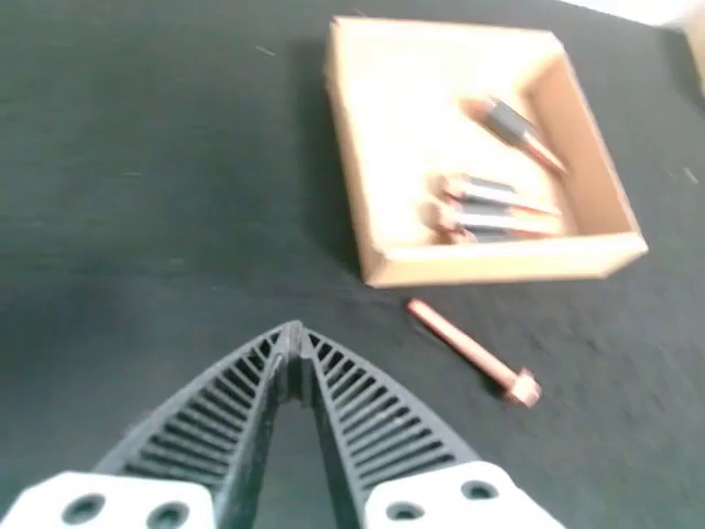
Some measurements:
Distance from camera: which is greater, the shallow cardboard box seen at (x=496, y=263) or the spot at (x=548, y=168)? spot at (x=548, y=168)
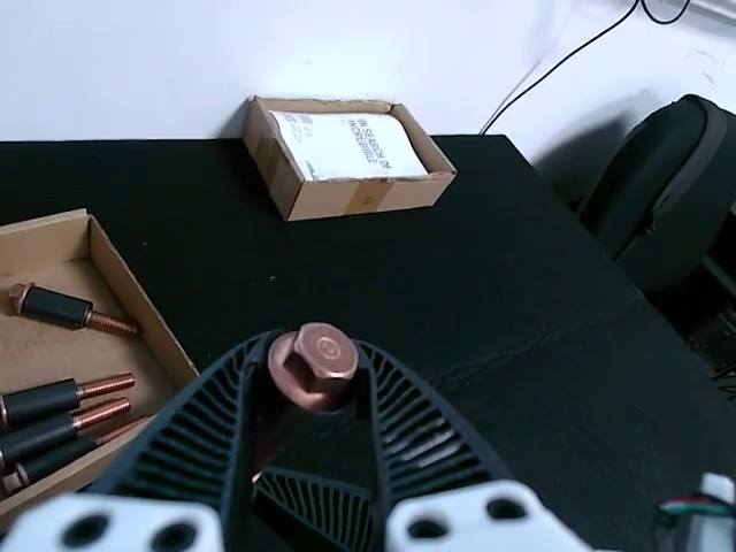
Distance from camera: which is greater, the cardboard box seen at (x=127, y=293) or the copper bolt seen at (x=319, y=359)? cardboard box
